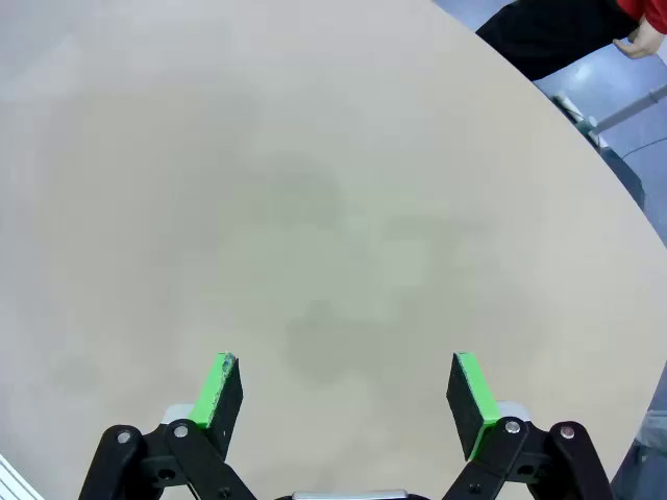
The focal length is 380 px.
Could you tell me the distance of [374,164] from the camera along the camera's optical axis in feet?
0.921

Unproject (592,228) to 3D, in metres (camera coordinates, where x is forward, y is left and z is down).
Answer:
(0.315, -0.256, -0.029)

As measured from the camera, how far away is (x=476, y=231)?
28.9 centimetres

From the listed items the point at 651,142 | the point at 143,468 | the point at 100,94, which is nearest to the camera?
the point at 143,468

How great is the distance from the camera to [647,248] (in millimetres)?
333

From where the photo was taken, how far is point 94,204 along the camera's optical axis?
0.790 ft

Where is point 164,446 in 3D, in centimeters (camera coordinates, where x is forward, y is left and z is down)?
(9.9, 5.3, 5.9)

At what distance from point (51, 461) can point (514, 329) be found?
15.72 inches

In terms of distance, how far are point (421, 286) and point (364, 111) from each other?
5.66 inches

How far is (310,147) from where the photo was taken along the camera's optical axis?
274 mm

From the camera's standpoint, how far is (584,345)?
0.299 m

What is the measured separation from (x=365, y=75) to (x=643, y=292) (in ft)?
1.235

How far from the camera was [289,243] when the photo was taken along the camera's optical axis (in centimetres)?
26.3

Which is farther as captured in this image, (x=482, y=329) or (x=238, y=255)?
(x=482, y=329)

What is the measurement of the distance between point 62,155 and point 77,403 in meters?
0.194

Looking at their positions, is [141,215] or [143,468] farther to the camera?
[141,215]

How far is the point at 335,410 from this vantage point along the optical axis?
0.835ft

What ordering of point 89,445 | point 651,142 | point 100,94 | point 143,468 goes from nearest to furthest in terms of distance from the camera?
1. point 143,468
2. point 89,445
3. point 100,94
4. point 651,142

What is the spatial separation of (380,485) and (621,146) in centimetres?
191.0

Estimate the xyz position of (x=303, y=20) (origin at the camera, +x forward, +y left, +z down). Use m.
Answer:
(0.287, 0.028, -0.209)

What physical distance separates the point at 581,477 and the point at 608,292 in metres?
0.317

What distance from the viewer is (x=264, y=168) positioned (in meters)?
0.266

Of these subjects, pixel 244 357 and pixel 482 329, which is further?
pixel 482 329
